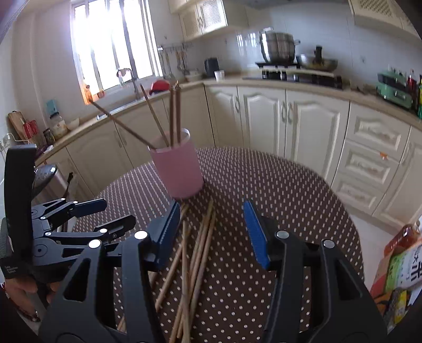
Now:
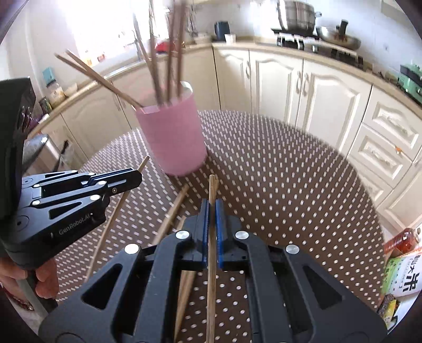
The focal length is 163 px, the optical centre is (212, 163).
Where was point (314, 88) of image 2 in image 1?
[297, 114]
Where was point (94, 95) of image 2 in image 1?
[97, 131]
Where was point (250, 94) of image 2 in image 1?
[241, 126]
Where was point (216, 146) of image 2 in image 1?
[210, 175]
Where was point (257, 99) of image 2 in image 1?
[247, 131]
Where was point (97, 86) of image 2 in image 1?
[99, 123]
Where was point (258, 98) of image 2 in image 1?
[248, 129]
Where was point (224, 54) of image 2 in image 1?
[215, 91]
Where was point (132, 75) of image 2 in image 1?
[131, 114]
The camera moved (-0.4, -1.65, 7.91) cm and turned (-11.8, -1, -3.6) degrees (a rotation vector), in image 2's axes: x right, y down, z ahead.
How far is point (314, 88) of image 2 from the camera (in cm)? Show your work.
In image 1: (297, 114)
Lens distortion: too large to triangulate
Estimated depth ≈ 67.6 cm
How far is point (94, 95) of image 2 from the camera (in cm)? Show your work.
In image 1: (97, 131)
Lens distortion: too large to triangulate
Estimated depth ≈ 77.4 cm
